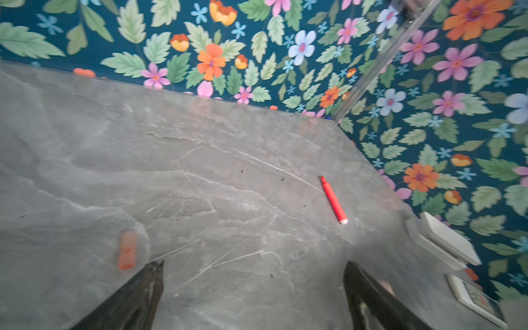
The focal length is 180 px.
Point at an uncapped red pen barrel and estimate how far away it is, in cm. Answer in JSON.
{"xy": [333, 200], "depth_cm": 42.4}
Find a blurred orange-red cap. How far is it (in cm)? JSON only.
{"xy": [127, 249], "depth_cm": 21.2}
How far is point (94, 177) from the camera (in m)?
0.252
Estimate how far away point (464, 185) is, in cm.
53.5
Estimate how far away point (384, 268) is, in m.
0.372
